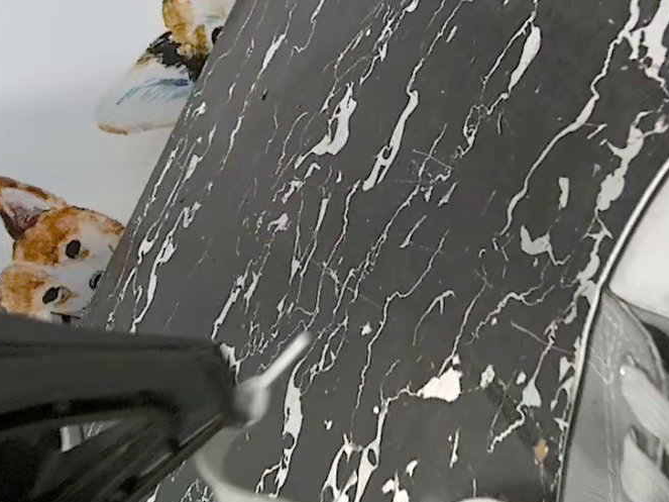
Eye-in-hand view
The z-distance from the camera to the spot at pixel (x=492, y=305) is 10.0 inches.
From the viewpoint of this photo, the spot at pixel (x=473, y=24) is 11.9 inches away.
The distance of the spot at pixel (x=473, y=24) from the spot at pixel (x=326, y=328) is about 6.0 inches.
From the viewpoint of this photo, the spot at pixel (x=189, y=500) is 15.6 inches away.
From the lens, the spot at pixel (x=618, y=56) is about 9.1 inches away.
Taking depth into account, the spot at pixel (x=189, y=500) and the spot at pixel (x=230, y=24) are 13.1 inches apart.
